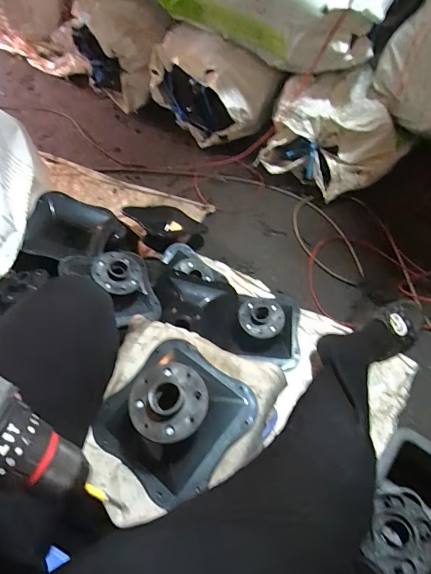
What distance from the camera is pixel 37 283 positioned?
732 mm

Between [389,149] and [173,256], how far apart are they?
64.7cm

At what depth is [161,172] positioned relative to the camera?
1.182 metres

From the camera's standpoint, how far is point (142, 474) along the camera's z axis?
0.473m

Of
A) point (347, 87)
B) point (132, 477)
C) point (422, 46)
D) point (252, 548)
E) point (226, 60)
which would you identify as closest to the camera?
point (252, 548)

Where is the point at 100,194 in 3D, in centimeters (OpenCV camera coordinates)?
(-35.9, -28.8, 114.4)

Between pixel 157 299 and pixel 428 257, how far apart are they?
853 mm

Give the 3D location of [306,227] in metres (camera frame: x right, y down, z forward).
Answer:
(0.257, -0.169, 1.035)

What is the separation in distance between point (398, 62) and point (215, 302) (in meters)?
0.660

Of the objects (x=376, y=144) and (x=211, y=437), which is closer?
(x=211, y=437)

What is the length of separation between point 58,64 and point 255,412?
66.84 inches

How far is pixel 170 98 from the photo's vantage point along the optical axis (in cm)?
117.9

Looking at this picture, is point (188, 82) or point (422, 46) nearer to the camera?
point (422, 46)

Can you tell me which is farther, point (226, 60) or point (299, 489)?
point (226, 60)

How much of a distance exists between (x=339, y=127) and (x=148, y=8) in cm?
70.9

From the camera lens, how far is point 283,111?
96.7cm

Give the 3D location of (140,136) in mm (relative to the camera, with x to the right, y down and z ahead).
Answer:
(-272, -545, 1330)

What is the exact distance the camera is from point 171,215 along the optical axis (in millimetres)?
1039

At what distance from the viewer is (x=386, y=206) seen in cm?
114.4

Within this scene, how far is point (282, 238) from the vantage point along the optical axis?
1018 mm

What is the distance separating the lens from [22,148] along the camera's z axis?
847 mm

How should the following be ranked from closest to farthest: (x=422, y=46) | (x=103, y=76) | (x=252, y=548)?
(x=252, y=548) < (x=422, y=46) < (x=103, y=76)

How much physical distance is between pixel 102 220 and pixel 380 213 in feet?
2.758
